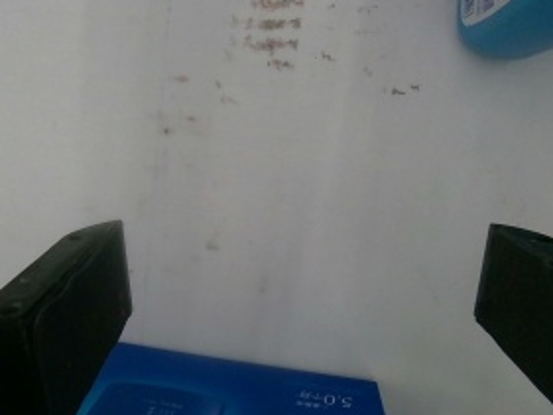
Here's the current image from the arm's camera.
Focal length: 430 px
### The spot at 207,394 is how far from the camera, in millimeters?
Somewhere near 242 millimeters.

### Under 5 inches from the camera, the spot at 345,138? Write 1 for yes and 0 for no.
0

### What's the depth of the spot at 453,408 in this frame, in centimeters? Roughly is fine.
Looks like 28 centimeters.

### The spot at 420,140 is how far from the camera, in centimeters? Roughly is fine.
Estimated at 25 centimeters.

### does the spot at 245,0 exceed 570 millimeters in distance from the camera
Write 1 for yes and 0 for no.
0

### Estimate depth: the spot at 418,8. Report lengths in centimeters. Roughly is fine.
24 centimeters from the camera.

